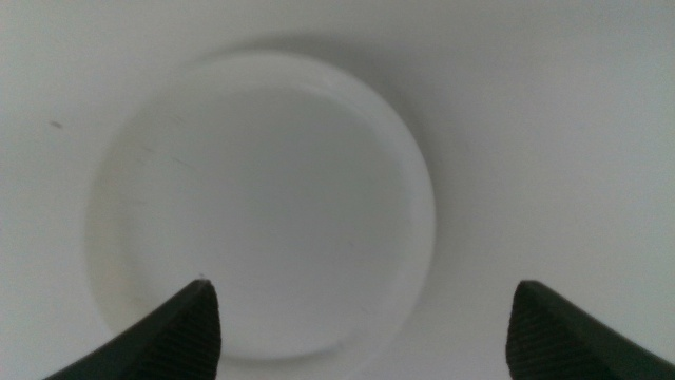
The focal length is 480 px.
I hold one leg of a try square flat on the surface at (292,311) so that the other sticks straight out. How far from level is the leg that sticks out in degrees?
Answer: 88°
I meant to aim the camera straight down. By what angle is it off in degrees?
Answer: 7°
